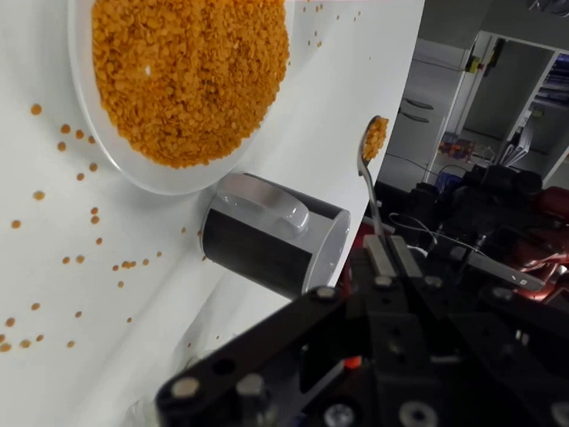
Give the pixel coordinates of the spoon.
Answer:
(370,190)

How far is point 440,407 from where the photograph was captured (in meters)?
0.07

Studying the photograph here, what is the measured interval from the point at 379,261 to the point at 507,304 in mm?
42

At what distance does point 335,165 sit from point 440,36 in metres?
1.86

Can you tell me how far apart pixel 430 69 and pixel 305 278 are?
87.52 inches

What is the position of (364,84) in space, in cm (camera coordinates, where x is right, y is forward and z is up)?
(11.8, 59.3, 19.0)

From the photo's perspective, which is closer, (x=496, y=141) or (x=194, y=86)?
(x=194, y=86)

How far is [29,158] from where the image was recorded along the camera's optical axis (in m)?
0.18

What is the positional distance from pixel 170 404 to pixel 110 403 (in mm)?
272

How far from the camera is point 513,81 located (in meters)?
2.38

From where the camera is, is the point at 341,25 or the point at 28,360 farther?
the point at 341,25

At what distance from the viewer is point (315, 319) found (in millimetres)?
107

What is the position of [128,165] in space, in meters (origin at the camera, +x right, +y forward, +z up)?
(-0.081, 0.215, 0.025)

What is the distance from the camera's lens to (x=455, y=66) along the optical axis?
2106mm

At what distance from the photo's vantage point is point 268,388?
0.09 metres

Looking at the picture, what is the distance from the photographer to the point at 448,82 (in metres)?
2.19

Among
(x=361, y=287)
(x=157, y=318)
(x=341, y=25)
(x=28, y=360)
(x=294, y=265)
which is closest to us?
(x=361, y=287)

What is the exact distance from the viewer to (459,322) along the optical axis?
3.87 inches
